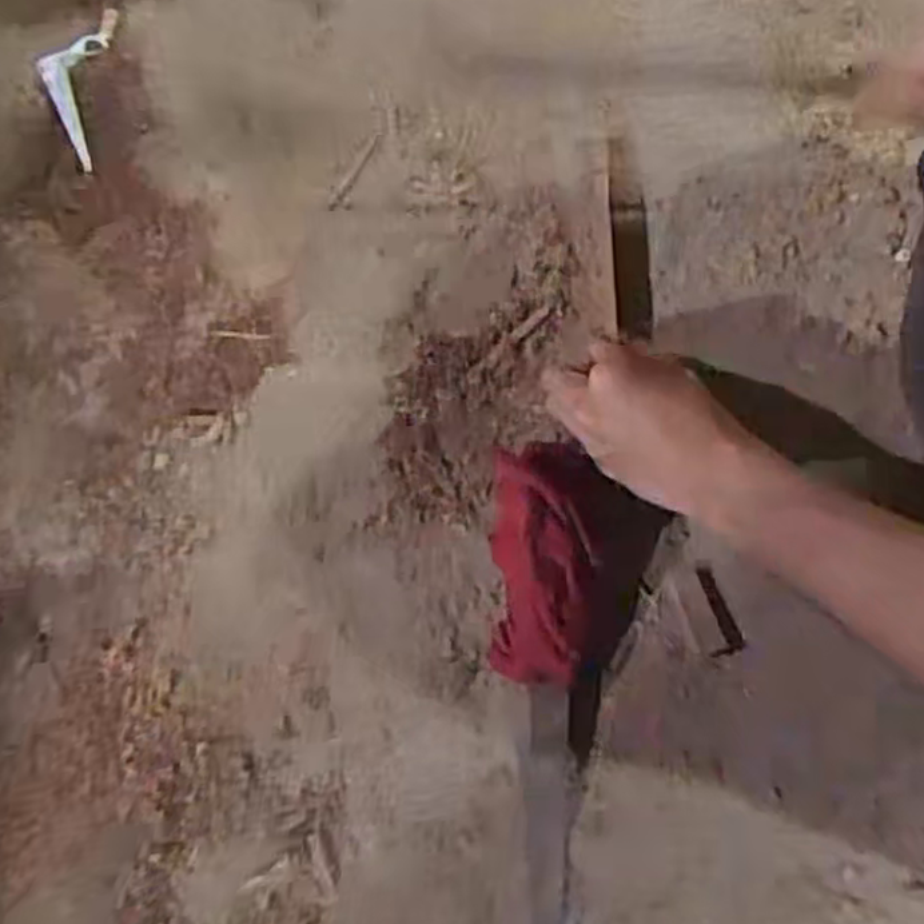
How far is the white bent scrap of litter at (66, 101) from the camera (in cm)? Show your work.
Edge pixels: (110, 8), (81, 172)
Physical size ~ 11.8 cm
Apparent size = sqrt((110 - 81)**2 + (172 - 8)**2) = 167 px
Focal length ~ 930 px
Depth = focal length * physical size / apparent size = 930 * 11.8 / 167 = 65.7 cm
